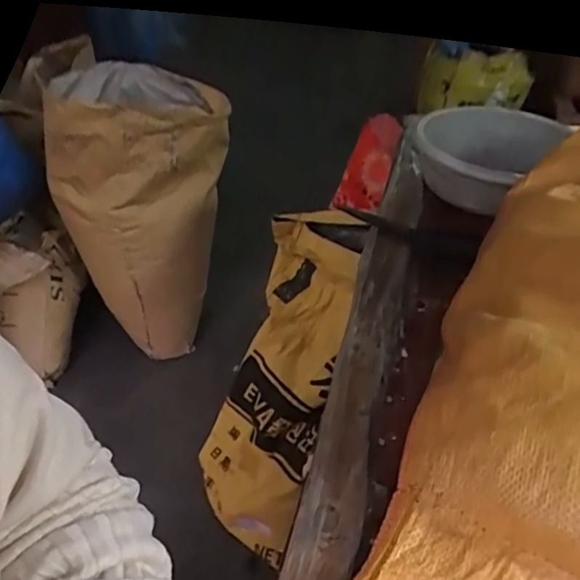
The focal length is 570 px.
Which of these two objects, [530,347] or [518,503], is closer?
[518,503]

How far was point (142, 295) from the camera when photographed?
1395 mm

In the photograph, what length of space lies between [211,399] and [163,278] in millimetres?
344

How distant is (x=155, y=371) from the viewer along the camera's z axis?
1502 mm

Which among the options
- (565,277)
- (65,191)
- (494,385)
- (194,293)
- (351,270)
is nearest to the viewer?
(494,385)

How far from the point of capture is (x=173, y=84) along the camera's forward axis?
4.696ft

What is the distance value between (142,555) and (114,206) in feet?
3.546

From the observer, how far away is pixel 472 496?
1.029 ft

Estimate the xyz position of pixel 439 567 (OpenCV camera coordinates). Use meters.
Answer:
(0.079, 0.147, 0.302)

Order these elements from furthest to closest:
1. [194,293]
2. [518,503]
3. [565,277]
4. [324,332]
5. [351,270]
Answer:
[194,293] → [324,332] → [351,270] → [565,277] → [518,503]

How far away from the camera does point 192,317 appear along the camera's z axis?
58.80 inches

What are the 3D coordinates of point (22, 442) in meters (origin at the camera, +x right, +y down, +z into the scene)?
(-0.124, 0.071, 0.264)

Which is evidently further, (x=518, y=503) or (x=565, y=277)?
(x=565, y=277)

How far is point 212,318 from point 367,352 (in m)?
1.399

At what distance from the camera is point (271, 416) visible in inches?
40.06

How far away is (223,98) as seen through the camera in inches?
53.51

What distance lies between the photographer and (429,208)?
765 mm

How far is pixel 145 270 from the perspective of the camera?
4.465 ft

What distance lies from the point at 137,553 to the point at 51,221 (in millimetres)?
1352

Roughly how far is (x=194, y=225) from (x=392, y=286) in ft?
2.946

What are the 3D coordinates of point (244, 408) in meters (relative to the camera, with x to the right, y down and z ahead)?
(-0.087, 0.227, 1.082)

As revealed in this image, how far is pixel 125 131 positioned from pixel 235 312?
74.6 centimetres
